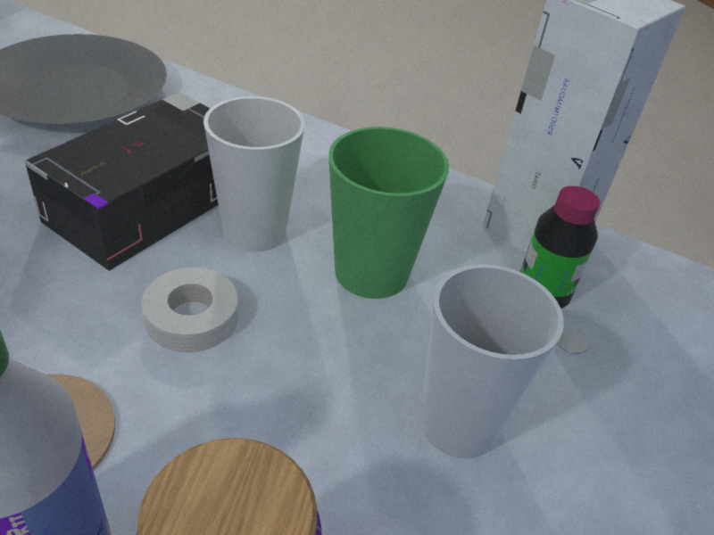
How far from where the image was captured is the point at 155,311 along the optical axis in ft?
1.615

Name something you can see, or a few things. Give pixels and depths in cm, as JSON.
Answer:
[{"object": "plate", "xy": [77, 78], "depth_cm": 74.4}, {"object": "box", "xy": [127, 180], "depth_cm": 52.9}, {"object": "cup", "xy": [377, 218], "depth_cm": 48.3}]

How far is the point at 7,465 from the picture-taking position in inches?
10.74

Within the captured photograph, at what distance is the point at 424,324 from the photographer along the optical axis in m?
0.535

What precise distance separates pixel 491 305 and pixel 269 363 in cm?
16.2

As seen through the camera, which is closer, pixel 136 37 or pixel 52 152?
pixel 52 152

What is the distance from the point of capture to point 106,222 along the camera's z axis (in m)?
0.516

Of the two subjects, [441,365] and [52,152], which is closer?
[441,365]

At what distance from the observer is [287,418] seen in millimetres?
460

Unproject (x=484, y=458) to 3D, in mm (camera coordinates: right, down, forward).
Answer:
(82, 124, 452)

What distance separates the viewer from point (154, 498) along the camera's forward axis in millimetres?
276

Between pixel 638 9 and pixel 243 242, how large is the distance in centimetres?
33.7

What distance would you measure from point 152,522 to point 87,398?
0.207m

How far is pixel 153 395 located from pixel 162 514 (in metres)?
0.200

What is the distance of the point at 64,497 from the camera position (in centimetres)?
30.4

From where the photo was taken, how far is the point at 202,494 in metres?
0.280

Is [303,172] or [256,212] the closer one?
[256,212]

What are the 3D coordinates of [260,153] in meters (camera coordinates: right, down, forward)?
(-0.069, -0.081, 0.499)
